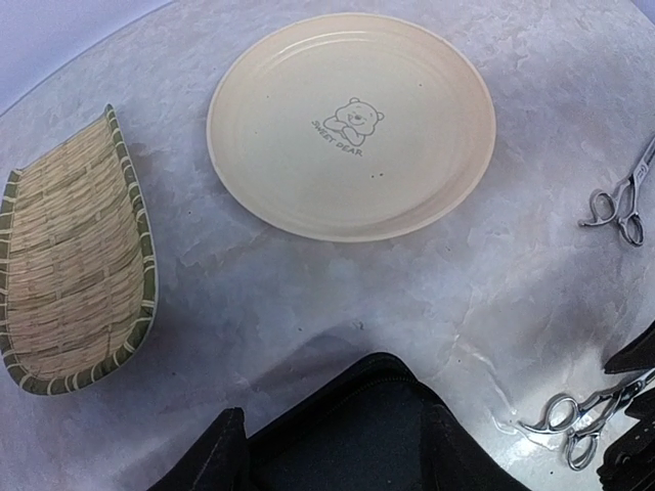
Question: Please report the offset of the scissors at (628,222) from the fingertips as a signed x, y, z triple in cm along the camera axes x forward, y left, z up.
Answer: (12.1, -23.5, 6.9)

